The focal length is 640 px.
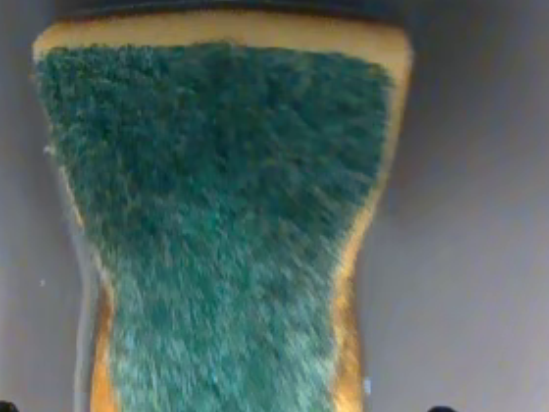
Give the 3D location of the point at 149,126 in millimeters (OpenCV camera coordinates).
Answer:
(-17, -11, 87)

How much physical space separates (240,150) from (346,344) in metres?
0.04

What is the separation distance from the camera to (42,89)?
0.09m

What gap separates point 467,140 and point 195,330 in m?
0.06

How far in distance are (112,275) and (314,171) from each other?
0.03 m

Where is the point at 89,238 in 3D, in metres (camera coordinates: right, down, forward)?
(-0.027, 0.005, 0.092)

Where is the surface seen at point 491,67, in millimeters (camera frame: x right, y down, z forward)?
(38, -24, 115)

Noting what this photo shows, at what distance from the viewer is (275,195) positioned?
9.2 cm

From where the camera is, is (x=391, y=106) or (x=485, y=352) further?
(x=485, y=352)

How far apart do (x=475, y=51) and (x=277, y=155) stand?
4.6cm

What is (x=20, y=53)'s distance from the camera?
4.29 inches

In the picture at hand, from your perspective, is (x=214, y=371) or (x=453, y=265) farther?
(x=453, y=265)

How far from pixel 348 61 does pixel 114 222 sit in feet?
0.13

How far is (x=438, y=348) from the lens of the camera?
0.14 metres

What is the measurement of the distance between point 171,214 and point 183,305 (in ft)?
0.05

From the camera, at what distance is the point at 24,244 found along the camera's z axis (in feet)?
0.40

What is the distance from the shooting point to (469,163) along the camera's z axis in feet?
0.40

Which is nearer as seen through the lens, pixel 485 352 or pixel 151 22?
pixel 151 22

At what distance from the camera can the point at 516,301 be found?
13.2 centimetres

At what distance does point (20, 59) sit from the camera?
10.9 cm

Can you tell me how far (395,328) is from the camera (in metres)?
0.13
